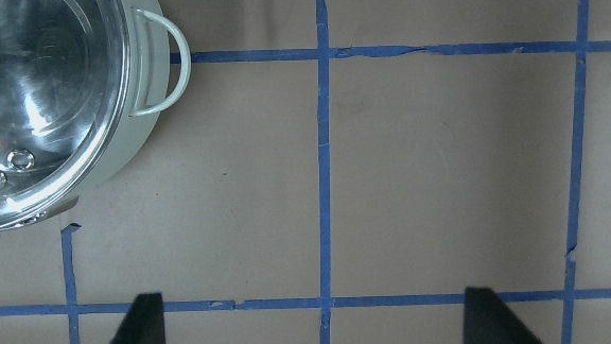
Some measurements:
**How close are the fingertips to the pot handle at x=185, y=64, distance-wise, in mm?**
211 mm.

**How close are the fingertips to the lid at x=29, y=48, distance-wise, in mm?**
354 mm.

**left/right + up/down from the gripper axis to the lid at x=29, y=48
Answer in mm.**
Left by 218 mm; up by 92 mm.

